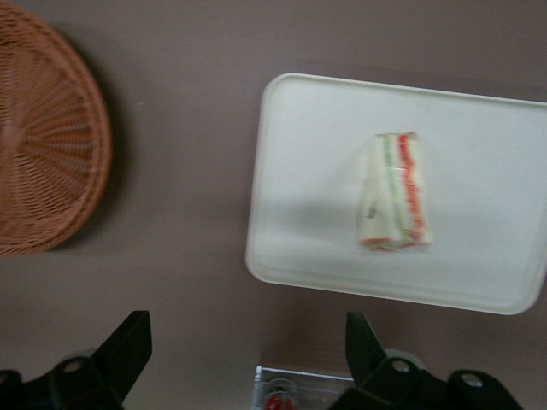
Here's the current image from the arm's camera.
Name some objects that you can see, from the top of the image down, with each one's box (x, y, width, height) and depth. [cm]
brown wicker basket: [0, 3, 111, 252]; 42.0 cm
white plastic tray: [246, 73, 301, 241]; 39.6 cm
wrapped sandwich: [359, 133, 73, 118]; 39.7 cm
clear plastic container: [251, 366, 103, 44]; 48.0 cm

